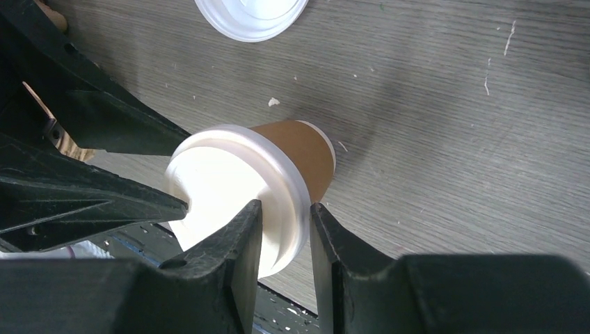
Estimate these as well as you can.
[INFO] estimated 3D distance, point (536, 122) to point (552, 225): 7 cm
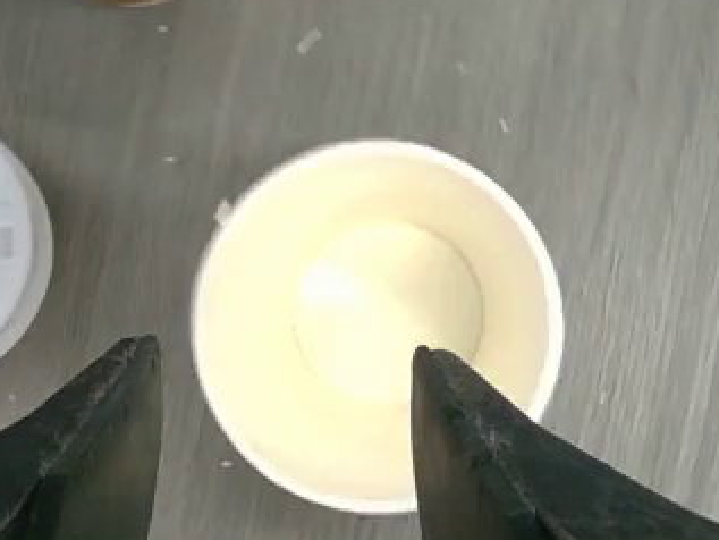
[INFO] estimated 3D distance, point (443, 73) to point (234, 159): 8 cm
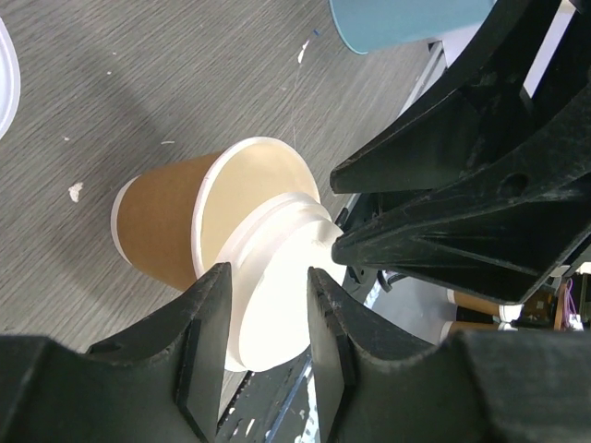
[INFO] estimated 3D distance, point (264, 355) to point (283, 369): 19 cm
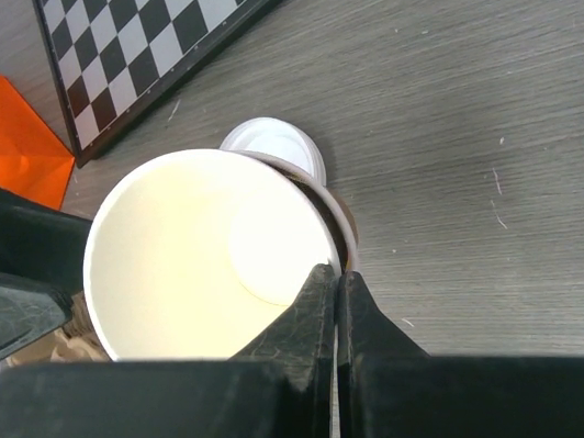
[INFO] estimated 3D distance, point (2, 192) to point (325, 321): 21 cm
